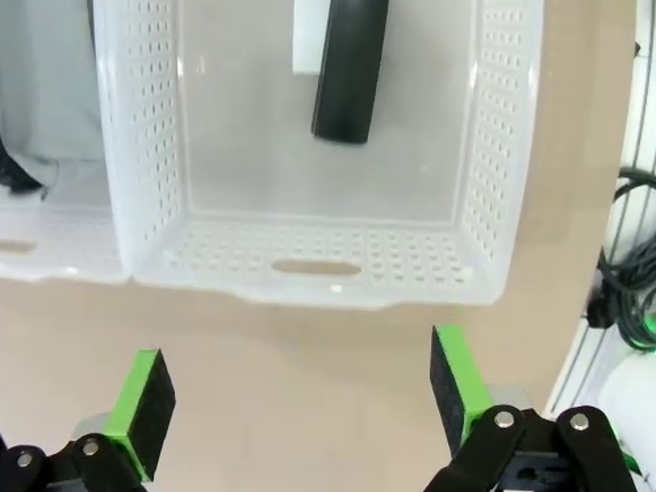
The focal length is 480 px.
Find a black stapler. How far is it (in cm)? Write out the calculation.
Location: (352, 41)
Edges: (325, 37), (383, 46)
Span in pixels = √((383 − 325)² + (46 − 37)²) = 59 px
Actual span ≈ 2.9 cm
Distance = focal length × actual span ÷ span in pixels = 480 × 2.9 ÷ 59 = 23.6 cm
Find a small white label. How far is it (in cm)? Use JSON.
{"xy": [309, 30], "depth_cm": 27.3}
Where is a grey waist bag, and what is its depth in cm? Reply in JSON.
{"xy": [38, 25], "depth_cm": 26.0}
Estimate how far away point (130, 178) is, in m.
0.256
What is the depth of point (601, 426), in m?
0.076
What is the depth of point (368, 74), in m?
0.228
